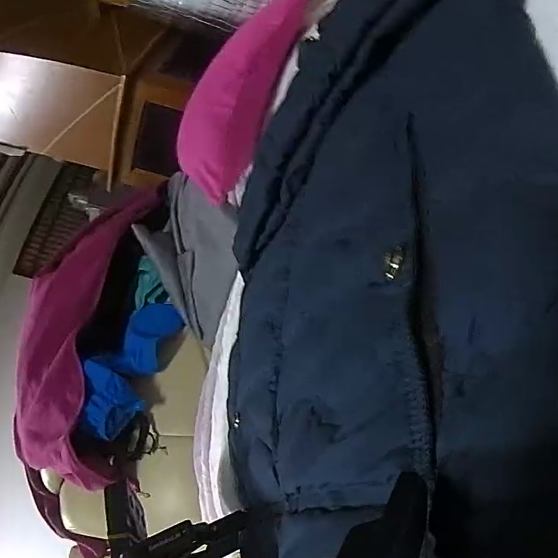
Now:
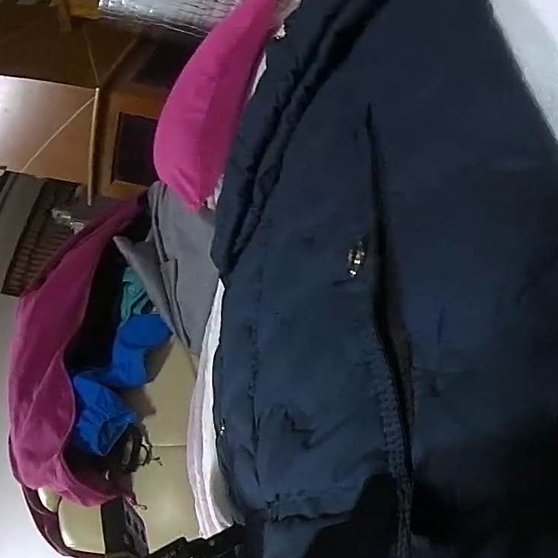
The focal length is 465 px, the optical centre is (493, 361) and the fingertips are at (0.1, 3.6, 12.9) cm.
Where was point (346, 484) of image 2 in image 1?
[369, 479]
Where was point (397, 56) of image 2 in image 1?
[439, 67]
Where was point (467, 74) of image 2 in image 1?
[511, 92]
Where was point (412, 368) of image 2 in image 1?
[443, 370]
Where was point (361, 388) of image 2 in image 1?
[391, 388]
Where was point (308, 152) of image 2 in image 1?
[342, 155]
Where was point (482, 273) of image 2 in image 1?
[522, 281]
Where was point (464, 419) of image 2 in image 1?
[486, 421]
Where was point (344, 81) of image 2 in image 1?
[382, 87]
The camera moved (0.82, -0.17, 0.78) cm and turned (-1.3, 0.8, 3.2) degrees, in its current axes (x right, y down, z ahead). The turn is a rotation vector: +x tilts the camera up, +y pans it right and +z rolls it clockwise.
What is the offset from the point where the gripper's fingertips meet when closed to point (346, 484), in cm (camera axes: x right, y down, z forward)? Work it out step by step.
Same point in image 1: (369, 479)
Lens distortion: too large to triangulate
Depth ≈ 14.3 cm
Right of the camera ≈ -4.8 cm
Down from the camera ≈ 4.0 cm
From the fingertips = (right, down, depth) - fingertips = (-4.8, 4.0, 14.3) - (0.1, 3.6, 12.9) = (-4.9, 0.4, 1.4) cm
Is that point where the fingertips would close? maybe
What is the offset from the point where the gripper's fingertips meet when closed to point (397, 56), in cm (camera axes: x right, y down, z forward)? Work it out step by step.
Same point in image 1: (439, 67)
Lens distortion: too large to triangulate
Depth ≈ 18.3 cm
Right of the camera ≈ -4.6 cm
Down from the camera ≈ -14.6 cm
From the fingertips = (right, down, depth) - fingertips = (-4.6, -14.6, 18.3) - (0.1, 3.6, 12.9) = (-4.7, -18.2, 5.4) cm
Is that point where the fingertips would close? no
